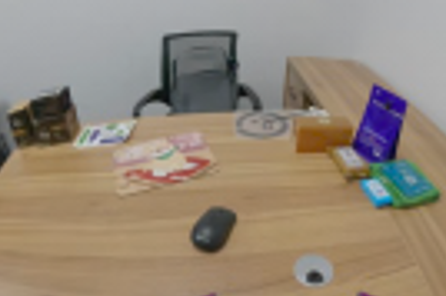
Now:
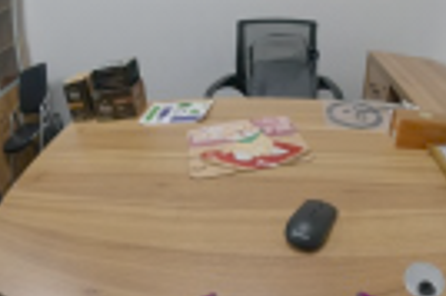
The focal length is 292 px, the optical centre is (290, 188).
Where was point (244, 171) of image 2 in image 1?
[160, 186]
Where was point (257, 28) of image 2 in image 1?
[181, 42]
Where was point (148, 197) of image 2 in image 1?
[83, 215]
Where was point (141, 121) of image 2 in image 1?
[75, 144]
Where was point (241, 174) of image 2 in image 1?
[157, 189]
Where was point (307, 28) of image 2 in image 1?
[228, 39]
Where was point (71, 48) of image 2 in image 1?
[14, 69]
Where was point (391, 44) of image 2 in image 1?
[312, 48]
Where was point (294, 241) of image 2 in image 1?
[199, 243]
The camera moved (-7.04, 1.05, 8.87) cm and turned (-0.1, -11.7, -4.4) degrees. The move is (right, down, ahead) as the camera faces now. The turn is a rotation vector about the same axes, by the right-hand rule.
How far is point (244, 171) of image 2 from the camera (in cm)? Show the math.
In image 1: (160, 186)
Lens distortion: too large to triangulate
Estimated depth: about 57.0 cm
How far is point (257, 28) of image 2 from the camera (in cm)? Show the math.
In image 1: (181, 42)
Lens distortion: too large to triangulate
Estimated depth: about 135.5 cm
